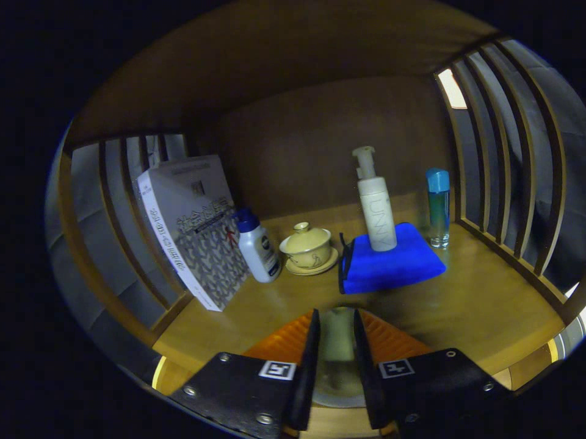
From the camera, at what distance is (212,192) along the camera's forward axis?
30.9 centimetres

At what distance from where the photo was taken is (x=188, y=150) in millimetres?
387

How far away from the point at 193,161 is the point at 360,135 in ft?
0.929

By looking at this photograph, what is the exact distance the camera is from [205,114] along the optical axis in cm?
32.5

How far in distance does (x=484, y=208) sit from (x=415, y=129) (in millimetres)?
201

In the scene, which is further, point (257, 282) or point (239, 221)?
point (257, 282)

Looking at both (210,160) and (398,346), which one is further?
(210,160)

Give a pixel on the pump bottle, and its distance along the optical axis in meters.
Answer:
(375,204), 0.265 meters

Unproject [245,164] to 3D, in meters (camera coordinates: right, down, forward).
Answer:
(-0.100, -0.126, 0.389)

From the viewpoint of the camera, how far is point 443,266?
0.191 m

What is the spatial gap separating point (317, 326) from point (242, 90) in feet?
1.272

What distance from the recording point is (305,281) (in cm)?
28.8

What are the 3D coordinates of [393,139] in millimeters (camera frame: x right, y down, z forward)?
(170, -168, 297)

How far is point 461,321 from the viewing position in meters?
0.118

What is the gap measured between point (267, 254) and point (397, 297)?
0.199 meters

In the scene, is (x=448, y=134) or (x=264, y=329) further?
(x=448, y=134)

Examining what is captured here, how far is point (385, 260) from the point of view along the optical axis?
24.7cm

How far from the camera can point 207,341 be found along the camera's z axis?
7.99 inches

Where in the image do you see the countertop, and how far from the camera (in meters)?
[486, 305], 0.115 meters
